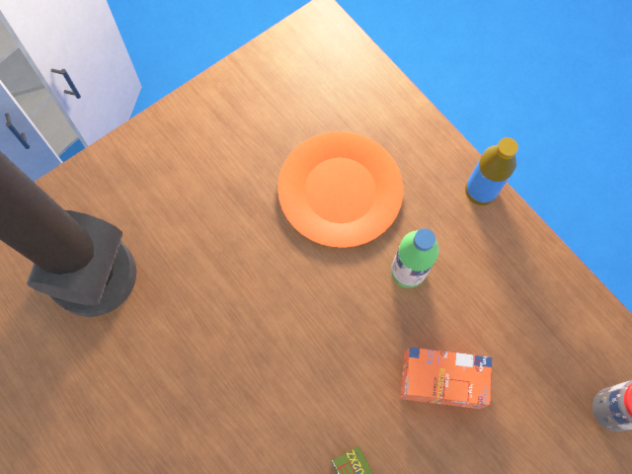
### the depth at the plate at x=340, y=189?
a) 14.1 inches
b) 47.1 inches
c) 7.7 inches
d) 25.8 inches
b) 47.1 inches

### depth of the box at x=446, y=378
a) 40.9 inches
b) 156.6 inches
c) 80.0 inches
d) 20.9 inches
a) 40.9 inches

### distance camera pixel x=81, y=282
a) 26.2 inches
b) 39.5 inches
b) 39.5 inches

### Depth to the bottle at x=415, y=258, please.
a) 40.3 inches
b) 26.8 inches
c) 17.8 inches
a) 40.3 inches

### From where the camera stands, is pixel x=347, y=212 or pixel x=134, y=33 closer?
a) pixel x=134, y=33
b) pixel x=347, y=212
b) pixel x=347, y=212

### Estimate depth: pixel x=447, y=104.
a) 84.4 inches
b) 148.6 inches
a) 84.4 inches

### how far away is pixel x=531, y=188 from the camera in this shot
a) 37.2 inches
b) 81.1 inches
b) 81.1 inches

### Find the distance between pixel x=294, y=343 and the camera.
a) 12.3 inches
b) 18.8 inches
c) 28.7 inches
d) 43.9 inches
d) 43.9 inches

